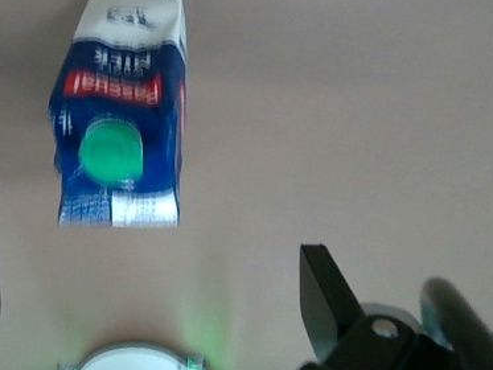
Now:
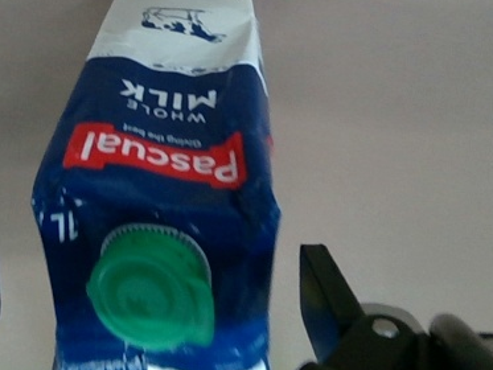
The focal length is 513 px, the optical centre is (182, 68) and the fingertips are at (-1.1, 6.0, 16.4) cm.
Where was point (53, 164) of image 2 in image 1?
[58, 93]
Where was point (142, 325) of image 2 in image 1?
[107, 169]
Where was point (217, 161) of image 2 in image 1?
[147, 90]
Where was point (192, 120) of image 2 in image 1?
[135, 72]
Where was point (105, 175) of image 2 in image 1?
[86, 100]
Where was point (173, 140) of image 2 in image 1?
[124, 81]
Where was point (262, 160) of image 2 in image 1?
[171, 89]
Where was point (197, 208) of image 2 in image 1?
[136, 111]
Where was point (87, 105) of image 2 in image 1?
[75, 64]
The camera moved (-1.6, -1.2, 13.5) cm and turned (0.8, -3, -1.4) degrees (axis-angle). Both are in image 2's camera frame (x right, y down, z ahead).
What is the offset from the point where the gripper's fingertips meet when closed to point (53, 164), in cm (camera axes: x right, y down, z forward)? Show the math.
In image 1: (58, 93)
Lens distortion: small
With the camera's turn undone = (58, 93) rotated by (-0.8, 3, 1.4) degrees = (85, 97)
Shift in y = 97 - 164 = -67 px
Pixels from centre = 97 - 68 = 29 px
Depth = (focal length × move down - pixels from centre × move ahead) / shift = (513 × (-1.2) - 29 × 13.5) / (-67) = (-615.6 - 391.5) / (-67) = -1007.1 / (-67) = 15.0 cm
Right of the camera = (x - centre x) × depth / focal length = (53 - 182) × 15.0 / 513 = -3.8 cm
Down from the camera = (y - centre y) × depth / focal length = (164 - 68) × 15.0 / 513 = 2.8 cm
Offset = (right, down, depth) - fingertips = (-3.8, 2.8, 15.0) - (-1.1, 6.0, 16.4) = (-2.7, -3.2, -1.4) cm
Between the fingers? no
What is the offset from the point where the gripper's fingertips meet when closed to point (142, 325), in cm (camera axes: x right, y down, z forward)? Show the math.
In image 1: (107, 169)
Lens distortion: small
With the camera's turn undone = (107, 169) rotated by (-0.8, 3, 1.4) degrees = (132, 174)
Shift in y = 174 - 325 = -151 px
Pixels from centre = 174 - 68 = 106 px
Depth = (focal length × move down - pixels from centre × move ahead) / shift = (513 × (-1.2) - 106 × 13.5) / (-151) = (-615.6 - 1431) / (-151) = -2046.6 / (-151) = 13.6 cm
Right of the camera = (x - centre x) × depth / focal length = (142 - 182) × 13.6 / 513 = -1.1 cm
Down from the camera = (y - centre y) × depth / focal length = (325 - 68) × 13.6 / 513 = 6.8 cm
Offset = (right, down, depth) - fingertips = (-1.1, 6.8, 13.6) - (-1.1, 6.0, 16.4) = (0.0, 0.8, -2.8) cm
Between the fingers? maybe
